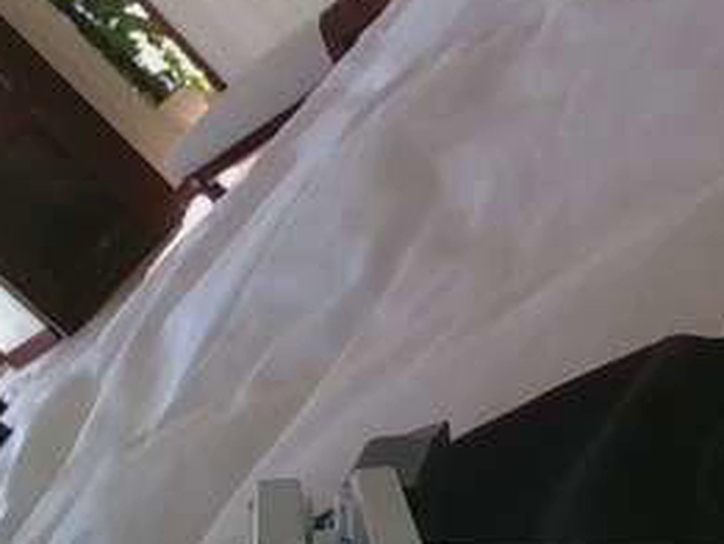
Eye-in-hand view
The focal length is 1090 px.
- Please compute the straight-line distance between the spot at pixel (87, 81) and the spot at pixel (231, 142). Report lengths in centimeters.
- 180.3 cm
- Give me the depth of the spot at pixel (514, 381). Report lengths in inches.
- 11.3 in
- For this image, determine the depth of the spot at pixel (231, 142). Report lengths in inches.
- 155.8 in
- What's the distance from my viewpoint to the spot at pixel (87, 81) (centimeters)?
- 547.9 cm
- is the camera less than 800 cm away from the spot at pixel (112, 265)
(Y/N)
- Y
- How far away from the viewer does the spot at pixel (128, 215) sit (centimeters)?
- 538.0 cm
